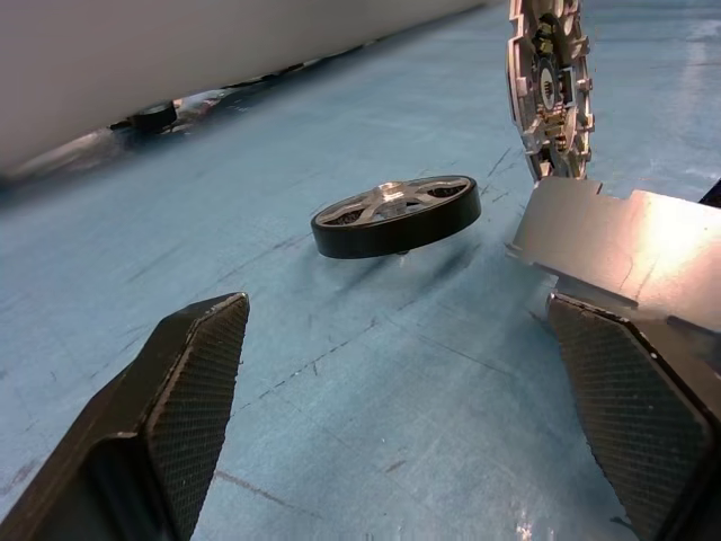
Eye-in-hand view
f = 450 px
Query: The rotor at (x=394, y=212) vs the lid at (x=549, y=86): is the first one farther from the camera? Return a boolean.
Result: true
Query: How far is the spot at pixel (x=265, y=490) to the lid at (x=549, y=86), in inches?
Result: 6.6 in
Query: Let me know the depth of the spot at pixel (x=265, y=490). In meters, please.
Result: 0.137 m
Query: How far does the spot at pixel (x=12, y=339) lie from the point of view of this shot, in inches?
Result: 9.0 in
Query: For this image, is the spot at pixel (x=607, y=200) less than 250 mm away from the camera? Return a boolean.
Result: true
